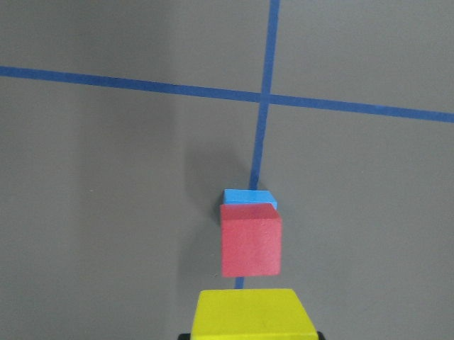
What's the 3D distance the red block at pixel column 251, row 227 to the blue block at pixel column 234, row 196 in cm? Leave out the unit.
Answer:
7.2
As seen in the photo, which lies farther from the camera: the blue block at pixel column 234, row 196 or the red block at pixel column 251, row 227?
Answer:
blue block
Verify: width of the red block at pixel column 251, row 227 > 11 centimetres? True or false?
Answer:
False.
